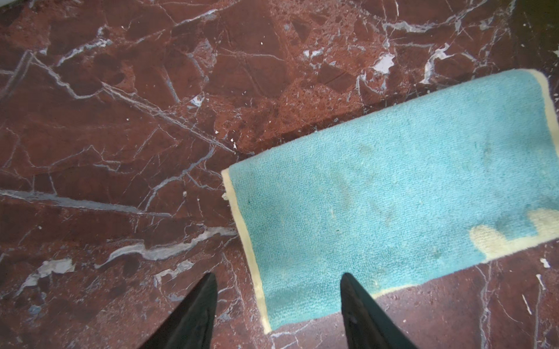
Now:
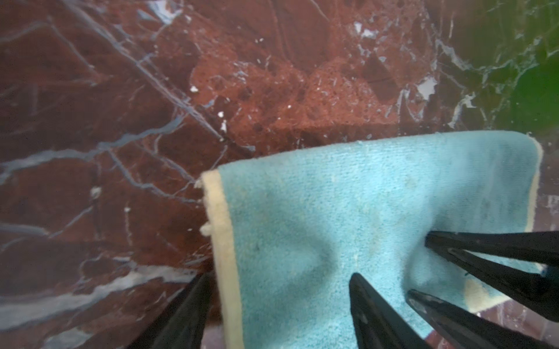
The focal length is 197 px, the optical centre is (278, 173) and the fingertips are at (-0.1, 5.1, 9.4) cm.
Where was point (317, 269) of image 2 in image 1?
[300, 219]
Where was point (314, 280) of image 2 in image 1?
[298, 227]
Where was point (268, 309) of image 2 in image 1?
[269, 243]
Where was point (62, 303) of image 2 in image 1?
[180, 247]
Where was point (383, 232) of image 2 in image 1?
[352, 190]
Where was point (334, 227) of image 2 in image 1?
[305, 190]
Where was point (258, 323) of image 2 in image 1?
[264, 252]
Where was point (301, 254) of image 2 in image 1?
[284, 209]
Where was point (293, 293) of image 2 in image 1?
[285, 236]
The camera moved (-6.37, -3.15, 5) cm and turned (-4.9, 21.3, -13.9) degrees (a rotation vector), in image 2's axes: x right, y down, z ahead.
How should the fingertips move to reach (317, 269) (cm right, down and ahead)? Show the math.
Same point in image 1: (300, 219)
Lens distortion: small
Without the rotation = (300, 219) rotated by (4.9, -21.3, 13.9) degrees = (216, 198)
Parallax in x = 216 - 317 = -101 px
Pixels from centre = 216 - 278 = -62 px
Depth = (focal length · move right - pixels from centre · move ahead) / parallax = (197 · (-6.37) - (-62) · 5) / (-101) = (-1254.89 - (-310)) / (-101) = -944.89 / (-101) = 9.4 cm
Right of the camera ≈ 1.9 cm
Down from the camera ≈ 4.2 cm
Offset = (right, down, depth) - fingertips = (1.9, 4.2, 9.4) - (-0.1, 5.1, 9.4) = (2.0, -0.9, 0.0) cm
Is that point where the fingertips would close? yes
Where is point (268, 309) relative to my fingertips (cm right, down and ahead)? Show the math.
Same point in image 1: (269, 243)
Lens distortion: small
Without the rotation = (269, 243) rotated by (4.9, -21.3, 13.9) degrees = (176, 217)
Parallax in x = 176 - 268 = -92 px
Pixels from centre = 176 - 278 = -102 px
Depth = (focal length · move right - pixels from centre · move ahead) / parallax = (197 · (-6.37) - (-102) · 5) / (-92) = (-1254.89 - (-510)) / (-92) = -744.89 / (-92) = 8.1 cm
Right of the camera ≈ -0.4 cm
Down from the camera ≈ 5.2 cm
Offset = (right, down, depth) - fingertips = (-0.4, 5.2, 8.1) - (-0.1, 5.1, 9.4) = (-0.3, 0.1, -1.3) cm
Is that point where the fingertips would close? yes
